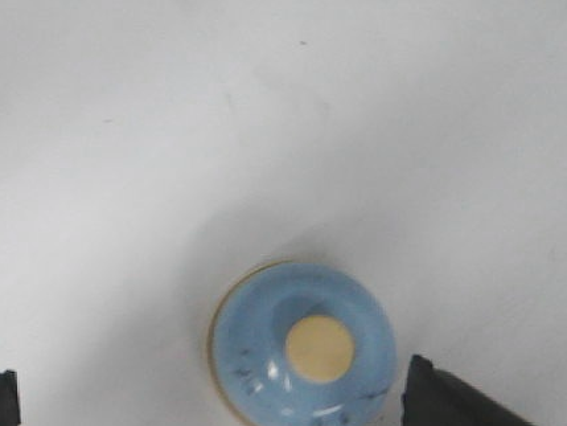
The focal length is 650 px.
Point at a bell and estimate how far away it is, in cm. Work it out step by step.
Location: (303, 352)
Endpoints: (209, 351), (394, 351)
Span in the image = 394 - 209 = 185 px
Physical span ≈ 5.6 cm
Depth = focal length · physical span / span in the image = 650 · 5.6 / 185 = 19.7 cm
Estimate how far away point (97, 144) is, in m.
0.23
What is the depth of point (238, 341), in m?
0.20
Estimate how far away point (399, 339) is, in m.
0.23
